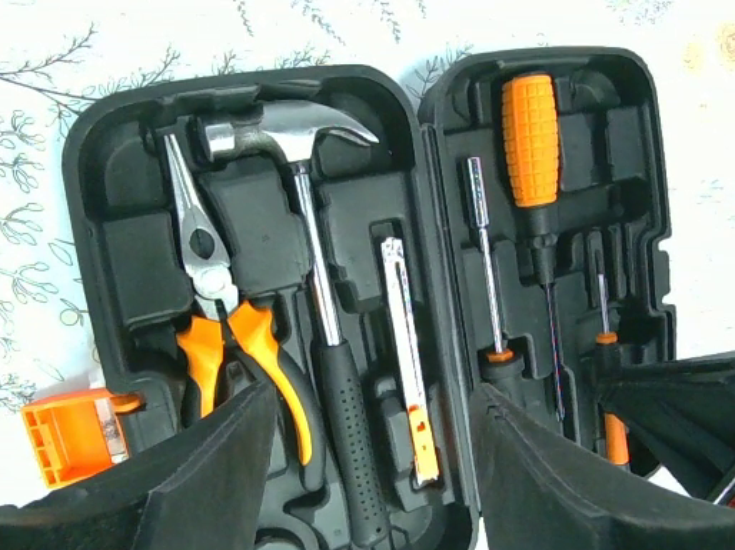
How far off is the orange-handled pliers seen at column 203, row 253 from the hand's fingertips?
11.2 centimeters

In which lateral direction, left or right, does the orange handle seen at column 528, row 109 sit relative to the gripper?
right

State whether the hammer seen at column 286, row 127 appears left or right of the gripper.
left

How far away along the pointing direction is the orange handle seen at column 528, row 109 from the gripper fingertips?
17.0 centimeters

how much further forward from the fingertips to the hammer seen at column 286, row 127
12.4 centimeters

